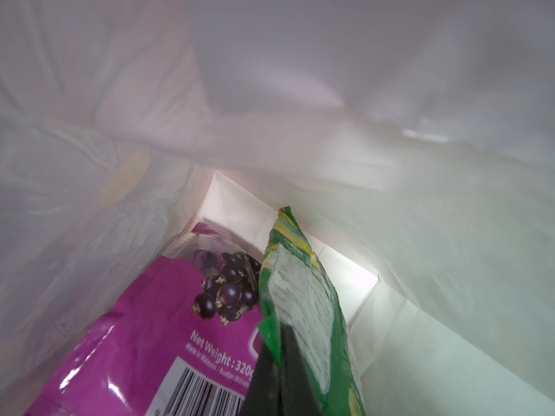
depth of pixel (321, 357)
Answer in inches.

In this image, the depth of pixel (321, 357) is roughly 3.8 in.

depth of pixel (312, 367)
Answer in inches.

In this image, the depth of pixel (312, 367) is roughly 3.5 in.

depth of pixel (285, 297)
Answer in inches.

In this image, the depth of pixel (285, 297) is roughly 4.1 in.

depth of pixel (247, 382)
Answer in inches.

In this image, the depth of pixel (247, 382) is roughly 6.3 in.

